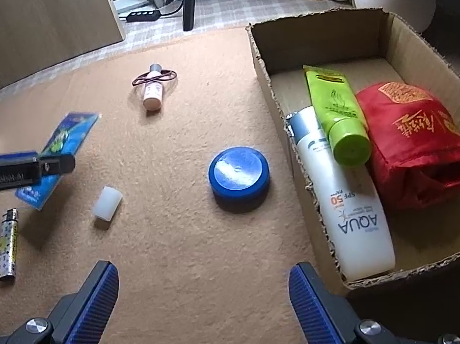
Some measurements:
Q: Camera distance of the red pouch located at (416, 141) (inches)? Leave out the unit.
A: 6.8
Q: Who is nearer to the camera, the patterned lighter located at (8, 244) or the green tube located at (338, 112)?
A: green tube
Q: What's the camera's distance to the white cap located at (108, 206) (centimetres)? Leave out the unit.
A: 26.2
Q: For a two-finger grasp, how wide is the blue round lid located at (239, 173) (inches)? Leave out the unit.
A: 1.9
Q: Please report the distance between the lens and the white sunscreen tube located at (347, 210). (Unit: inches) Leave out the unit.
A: 7.1
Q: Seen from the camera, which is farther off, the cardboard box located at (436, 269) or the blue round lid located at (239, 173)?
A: blue round lid
